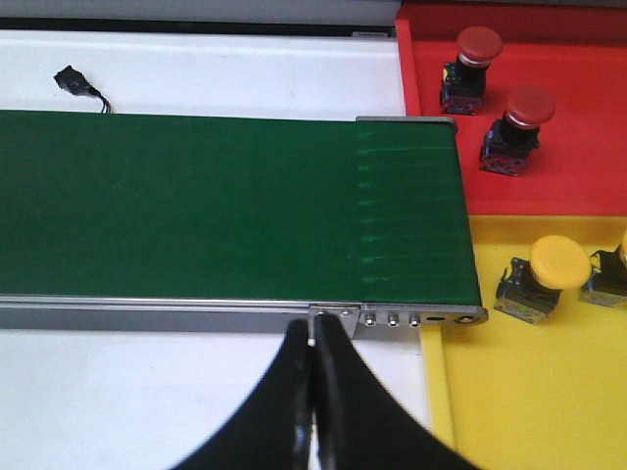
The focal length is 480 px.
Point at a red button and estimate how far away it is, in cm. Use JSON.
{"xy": [480, 43], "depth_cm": 40.0}
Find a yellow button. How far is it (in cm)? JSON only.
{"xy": [558, 259], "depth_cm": 30.3}
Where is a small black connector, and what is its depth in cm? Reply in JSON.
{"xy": [71, 80], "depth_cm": 46.3}
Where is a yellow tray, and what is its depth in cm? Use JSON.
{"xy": [525, 396], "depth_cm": 33.6}
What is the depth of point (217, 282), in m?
0.307
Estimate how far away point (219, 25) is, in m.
0.514
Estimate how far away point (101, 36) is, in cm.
51.1
